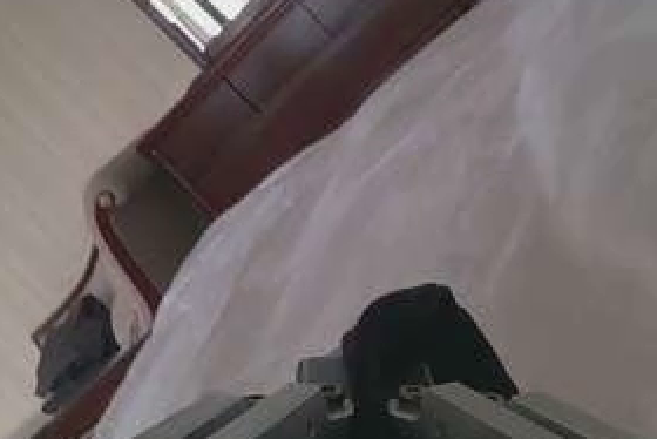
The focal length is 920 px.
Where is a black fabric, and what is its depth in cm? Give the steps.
Position in the image: (80, 343)
Endpoints: (35, 389), (110, 314)
Size in pixels = sqrt((110 - 35)**2 + (389 - 314)**2) = 106 px
True size ~ 40.0 cm
Distance from the camera = focal length * true size / size in pixels = 920 * 40.0 / 106 = 347.2 cm
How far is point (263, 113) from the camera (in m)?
3.054
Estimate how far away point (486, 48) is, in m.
1.009
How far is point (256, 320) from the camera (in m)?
0.830
